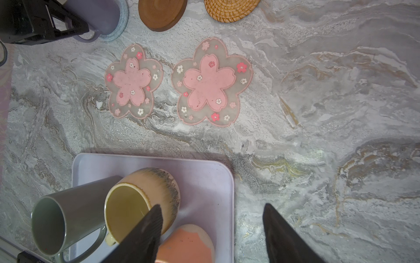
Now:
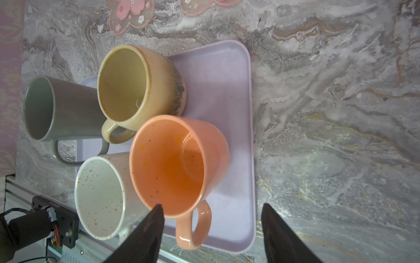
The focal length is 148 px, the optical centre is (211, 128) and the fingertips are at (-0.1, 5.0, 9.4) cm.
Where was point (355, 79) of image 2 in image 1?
[309, 213]
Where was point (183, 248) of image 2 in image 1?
out of view
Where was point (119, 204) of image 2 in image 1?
out of view
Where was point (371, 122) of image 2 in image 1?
[318, 248]
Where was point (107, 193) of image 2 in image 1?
out of view
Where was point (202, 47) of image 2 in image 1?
[194, 160]
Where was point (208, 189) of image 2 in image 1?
out of view
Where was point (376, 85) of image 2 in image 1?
[322, 222]
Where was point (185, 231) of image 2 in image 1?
out of view
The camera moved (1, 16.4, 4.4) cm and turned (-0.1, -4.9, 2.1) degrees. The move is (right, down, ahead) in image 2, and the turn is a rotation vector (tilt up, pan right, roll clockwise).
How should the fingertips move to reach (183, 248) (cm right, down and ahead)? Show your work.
Same point in image 1: out of view, so can't triangulate
Estimated depth ≈ 14.1 cm
Right of the camera ≈ -2.7 cm
Down from the camera ≈ 10.7 cm
From the fingertips = (right, down, depth) − fingertips = (-2.7, 10.7, 14.1) − (-0.1, 5.0, 9.4) = (-2.6, 5.7, 4.7) cm
Between the fingers? no
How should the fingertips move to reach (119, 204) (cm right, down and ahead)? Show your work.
Same point in image 1: out of view, so can't triangulate
Estimated depth ≈ 22.3 cm
Right of the camera ≈ -13.8 cm
Down from the camera ≈ 10.7 cm
From the fingertips = (right, down, depth) − fingertips = (-13.8, 10.7, 22.3) − (-0.1, 5.0, 9.4) = (-13.7, 5.7, 12.9) cm
Between the fingers? no
